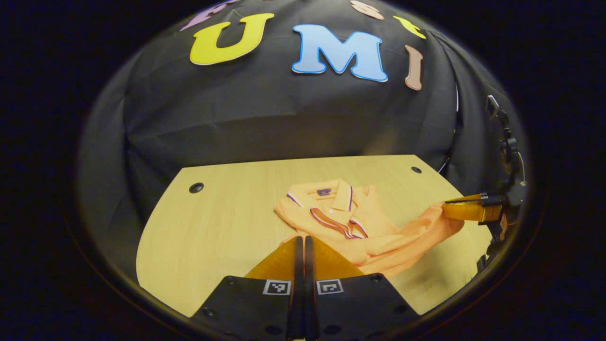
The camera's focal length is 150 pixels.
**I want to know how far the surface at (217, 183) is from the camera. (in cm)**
around 46.1cm

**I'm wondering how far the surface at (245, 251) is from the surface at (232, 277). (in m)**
around 0.245m

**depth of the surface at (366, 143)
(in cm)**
around 64.3cm

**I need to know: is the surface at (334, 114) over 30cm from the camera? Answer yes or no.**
yes

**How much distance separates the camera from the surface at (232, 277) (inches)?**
around 2.4in

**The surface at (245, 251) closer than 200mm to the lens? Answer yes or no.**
no

